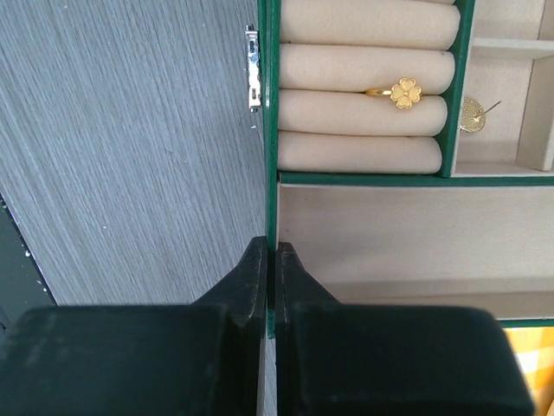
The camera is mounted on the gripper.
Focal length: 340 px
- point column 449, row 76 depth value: 11.8 centimeters.
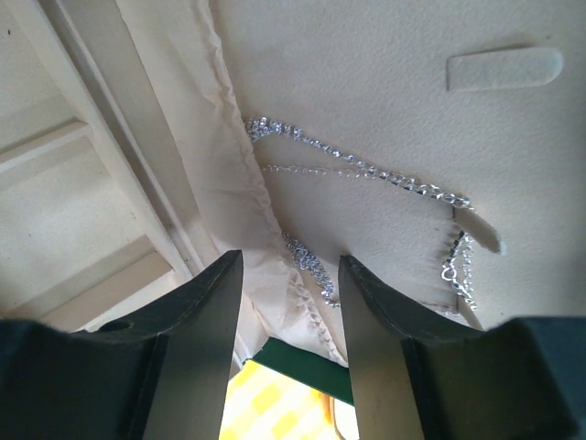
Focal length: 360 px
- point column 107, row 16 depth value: 13.0 centimeters.
